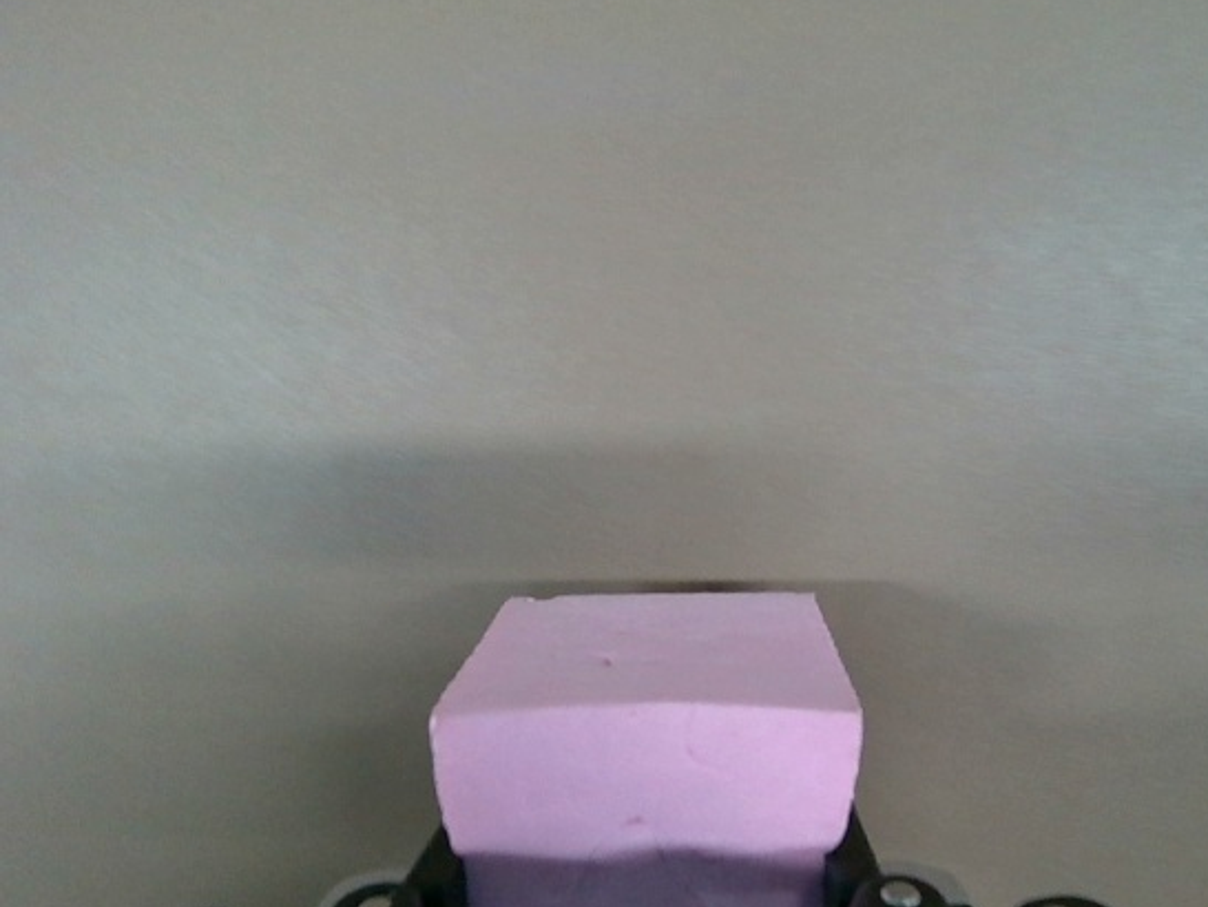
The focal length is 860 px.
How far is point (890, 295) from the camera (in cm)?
20.0
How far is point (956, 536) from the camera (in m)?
0.204
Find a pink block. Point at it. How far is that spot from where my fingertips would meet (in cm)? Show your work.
Where the fingertips would meet: at (656, 810), depth ≈ 16.4 cm
Pink block: at (647, 755), depth ≈ 11.9 cm
Forward = object depth - fingertip depth = 11.9 - 16.4 = -4.5 cm
Right of the fingertips ≈ 0.2 cm
Down from the fingertips ≈ -2.4 cm
Straight-line distance = √(forward² + right² + down²) = √((-4.5)² + 0.2² + (-2.4)²) = 5.1 cm
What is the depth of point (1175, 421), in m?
0.196
